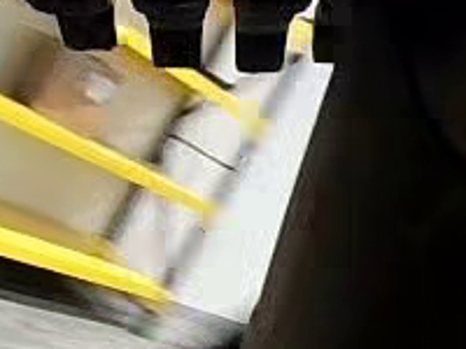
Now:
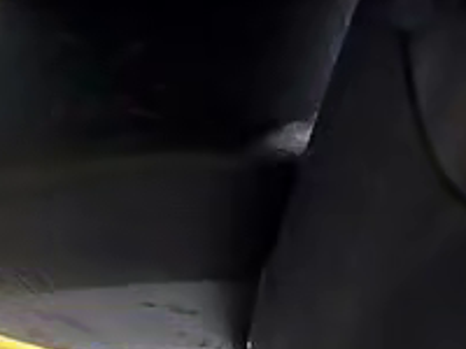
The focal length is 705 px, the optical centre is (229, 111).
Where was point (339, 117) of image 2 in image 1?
moved
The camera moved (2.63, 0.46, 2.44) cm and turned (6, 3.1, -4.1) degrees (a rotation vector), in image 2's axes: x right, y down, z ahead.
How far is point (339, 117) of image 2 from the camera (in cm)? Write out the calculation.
Match in image 1: it moved, so can't triangulate
Depth by eye ≈ 8.0 cm
